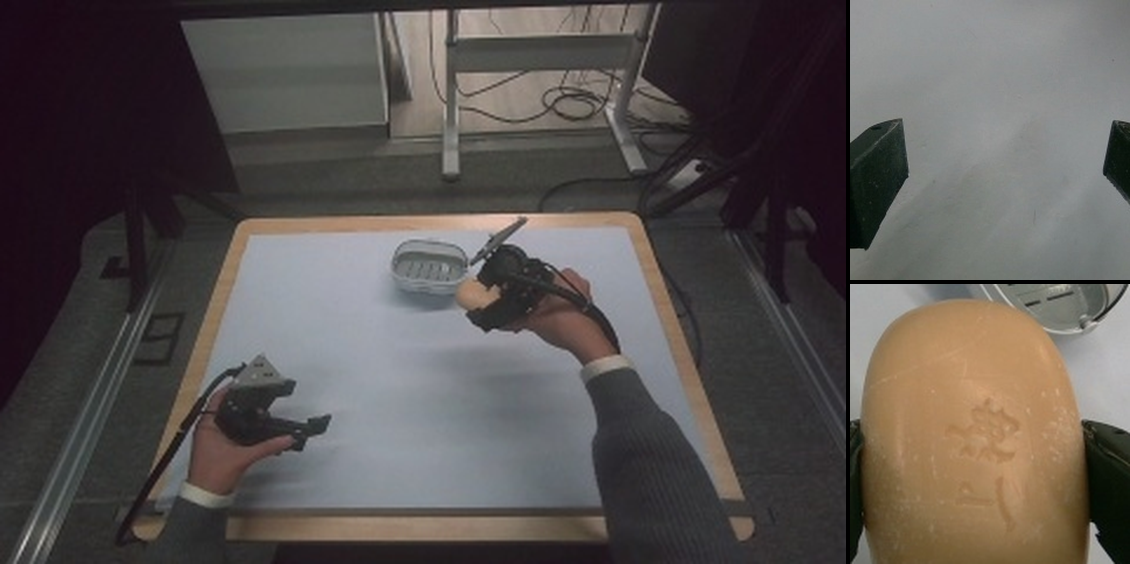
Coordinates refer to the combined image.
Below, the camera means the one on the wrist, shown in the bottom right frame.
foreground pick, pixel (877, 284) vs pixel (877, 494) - pixel (877, 494)
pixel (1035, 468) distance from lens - 81 millimetres
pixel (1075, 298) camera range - 232 millimetres
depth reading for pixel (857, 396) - 215 millimetres
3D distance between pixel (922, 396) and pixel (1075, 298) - 180 millimetres
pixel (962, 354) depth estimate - 84 millimetres
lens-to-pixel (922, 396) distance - 80 millimetres
